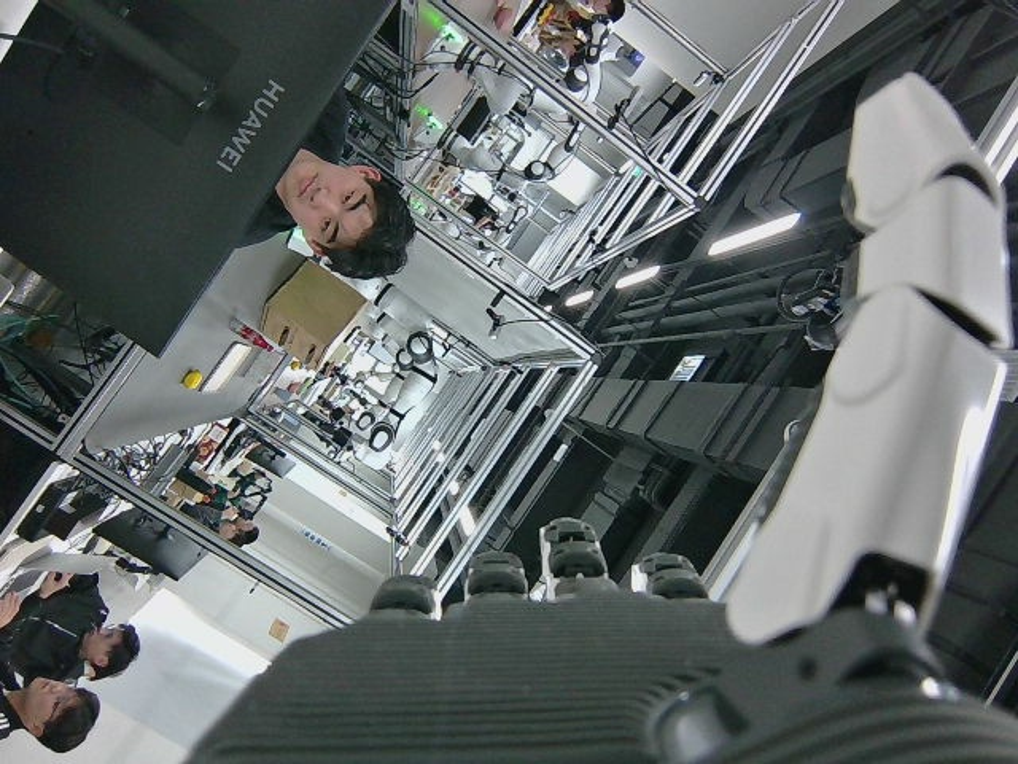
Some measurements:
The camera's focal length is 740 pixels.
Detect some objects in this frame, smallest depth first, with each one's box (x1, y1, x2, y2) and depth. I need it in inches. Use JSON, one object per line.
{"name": "black Huawei monitor", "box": [0, 0, 393, 355], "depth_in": 30.9}
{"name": "metal frame", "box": [0, 344, 352, 626], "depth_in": 84.5}

